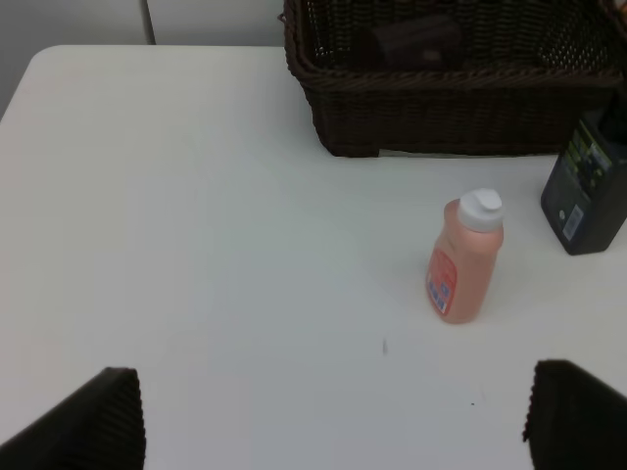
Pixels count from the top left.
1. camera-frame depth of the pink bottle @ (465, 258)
About 38.9 cm from the camera.
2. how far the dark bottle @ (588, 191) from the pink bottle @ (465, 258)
Best guess: 12.8 cm.
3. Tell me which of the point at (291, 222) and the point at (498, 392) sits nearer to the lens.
The nearer one is the point at (498, 392).
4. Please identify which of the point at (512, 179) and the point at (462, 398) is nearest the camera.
The nearer one is the point at (462, 398).
